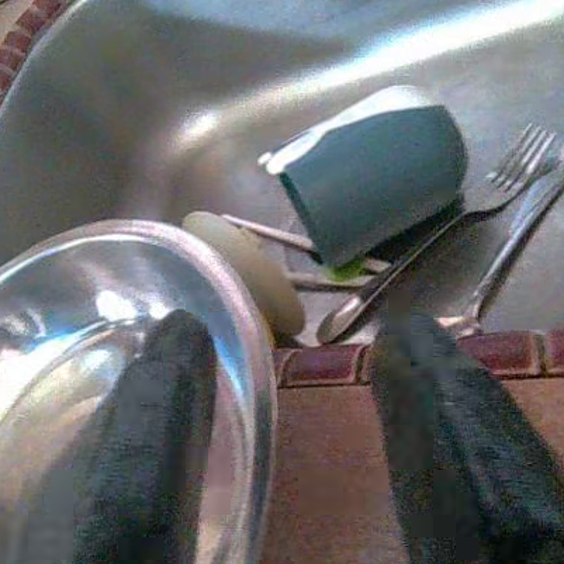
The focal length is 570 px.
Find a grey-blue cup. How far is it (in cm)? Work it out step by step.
Pixel: (373, 170)
Endpoints: (342, 113), (406, 229)
Apparent size = sqrt((406 - 342)^2 + (229 - 113)^2) = 132 px
Actual size: about 7.1 cm
Distance from the camera = focal length * actual size / apparent size = 570 * 7.1 / 132 = 30.7 cm
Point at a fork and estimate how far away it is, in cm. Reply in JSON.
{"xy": [516, 168], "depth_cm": 31.6}
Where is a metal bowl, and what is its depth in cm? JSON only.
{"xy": [2, 386], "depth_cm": 19.3}
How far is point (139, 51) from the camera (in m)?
0.423
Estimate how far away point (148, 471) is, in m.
0.063
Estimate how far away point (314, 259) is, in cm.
36.5
